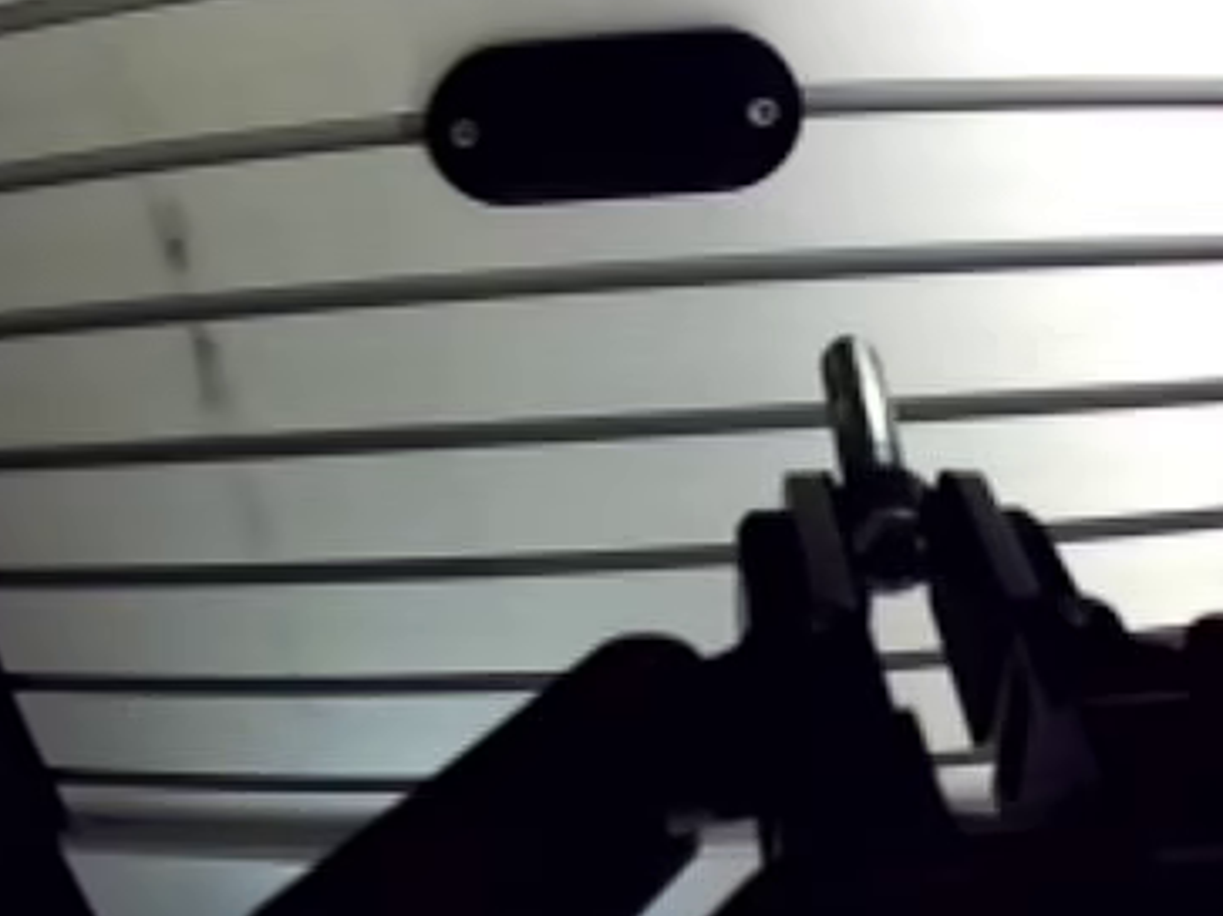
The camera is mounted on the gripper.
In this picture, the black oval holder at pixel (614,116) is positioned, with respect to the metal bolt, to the left.
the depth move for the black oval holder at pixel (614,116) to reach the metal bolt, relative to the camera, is closer
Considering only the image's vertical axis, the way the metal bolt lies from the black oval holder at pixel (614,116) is down.
